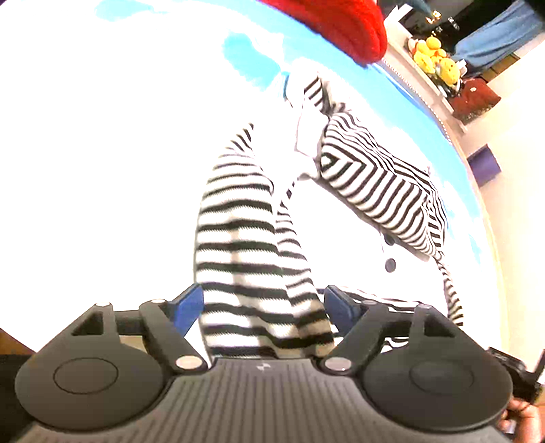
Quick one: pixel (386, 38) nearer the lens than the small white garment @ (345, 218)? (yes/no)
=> no
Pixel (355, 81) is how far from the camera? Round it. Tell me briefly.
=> It's 59 cm away.
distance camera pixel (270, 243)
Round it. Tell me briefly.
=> That's 17 cm.
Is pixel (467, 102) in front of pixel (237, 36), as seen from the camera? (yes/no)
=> no
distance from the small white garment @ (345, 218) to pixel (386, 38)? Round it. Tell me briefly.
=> ~78 cm
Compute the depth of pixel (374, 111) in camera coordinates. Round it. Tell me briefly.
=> About 55 cm.
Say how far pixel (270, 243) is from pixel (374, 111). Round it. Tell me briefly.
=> Somewhere around 56 cm.
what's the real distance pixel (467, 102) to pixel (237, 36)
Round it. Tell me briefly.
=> The distance is about 154 cm.
